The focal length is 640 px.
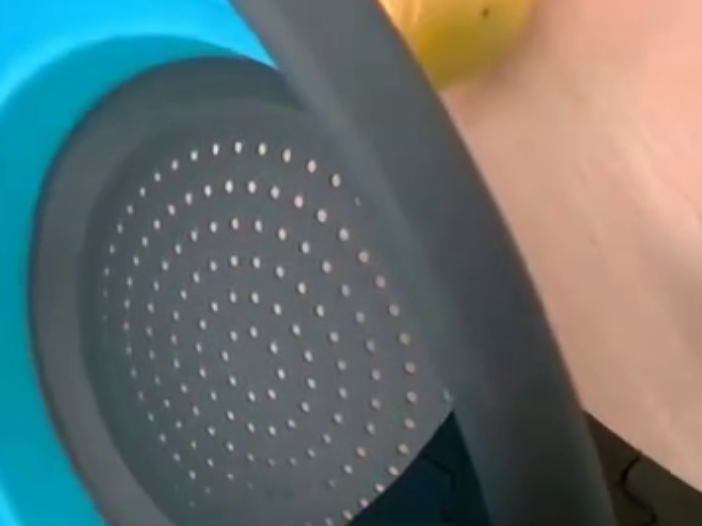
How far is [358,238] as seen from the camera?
5.18 inches

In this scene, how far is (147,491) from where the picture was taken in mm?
180

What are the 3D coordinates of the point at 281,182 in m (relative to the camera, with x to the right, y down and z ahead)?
(-0.014, -0.017, 0.140)

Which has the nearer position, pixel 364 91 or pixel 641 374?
pixel 364 91

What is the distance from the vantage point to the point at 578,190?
0.17m

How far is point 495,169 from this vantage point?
0.19 meters

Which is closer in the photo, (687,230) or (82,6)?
(82,6)

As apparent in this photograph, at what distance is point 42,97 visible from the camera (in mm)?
158

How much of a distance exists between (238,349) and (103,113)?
6.2 centimetres

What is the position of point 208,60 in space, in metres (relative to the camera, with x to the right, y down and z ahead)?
(-0.028, -0.041, 0.140)

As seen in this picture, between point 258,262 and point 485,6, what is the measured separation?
82 mm

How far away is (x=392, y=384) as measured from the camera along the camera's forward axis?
0.432ft

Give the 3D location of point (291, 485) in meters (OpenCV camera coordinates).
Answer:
(-0.014, 0.052, 0.152)

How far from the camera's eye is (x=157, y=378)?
17.1 centimetres

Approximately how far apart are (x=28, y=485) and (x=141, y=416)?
0.04 metres

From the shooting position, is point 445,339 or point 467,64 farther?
point 467,64

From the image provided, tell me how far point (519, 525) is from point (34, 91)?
14.6cm

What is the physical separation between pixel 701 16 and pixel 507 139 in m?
0.06

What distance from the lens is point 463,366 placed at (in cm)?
5.2

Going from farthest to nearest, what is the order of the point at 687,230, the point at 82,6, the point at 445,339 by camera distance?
the point at 687,230 → the point at 82,6 → the point at 445,339

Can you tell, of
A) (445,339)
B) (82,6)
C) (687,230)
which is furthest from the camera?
(687,230)

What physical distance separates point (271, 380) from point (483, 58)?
0.10 meters

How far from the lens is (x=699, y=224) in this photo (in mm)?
156
